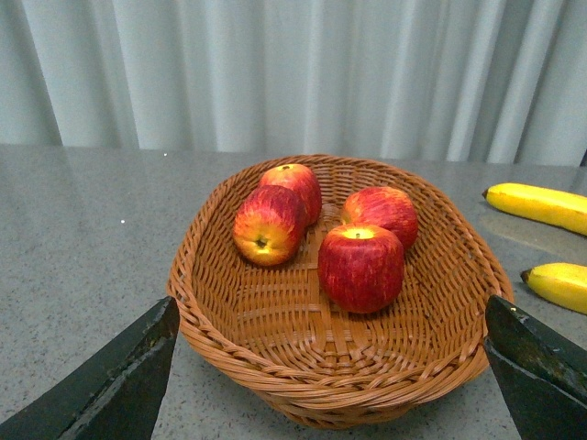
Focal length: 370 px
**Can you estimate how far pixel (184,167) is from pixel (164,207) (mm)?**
about 146 millimeters

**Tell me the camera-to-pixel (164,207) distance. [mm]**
about 479 millimeters

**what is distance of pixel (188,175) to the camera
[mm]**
about 574 millimeters

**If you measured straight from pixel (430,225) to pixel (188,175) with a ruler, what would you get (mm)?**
about 377 millimeters

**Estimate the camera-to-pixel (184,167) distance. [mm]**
about 605 millimeters

